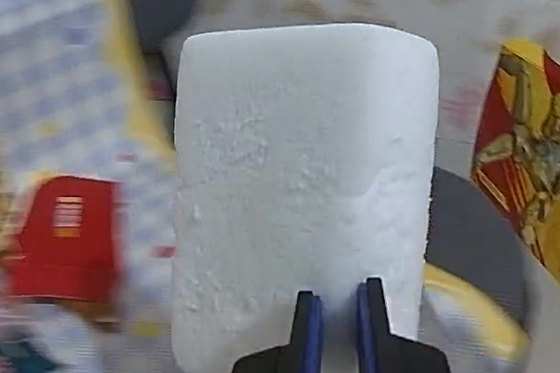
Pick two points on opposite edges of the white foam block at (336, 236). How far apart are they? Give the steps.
Real size ≈ 6.7 cm
Edge pixels: (176, 225), (426, 243)
Apparent size = √((426 - 176)² + (243 - 225)²) = 251 px
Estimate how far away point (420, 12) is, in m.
0.596
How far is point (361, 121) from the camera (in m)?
0.126
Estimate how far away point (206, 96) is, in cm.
14.1
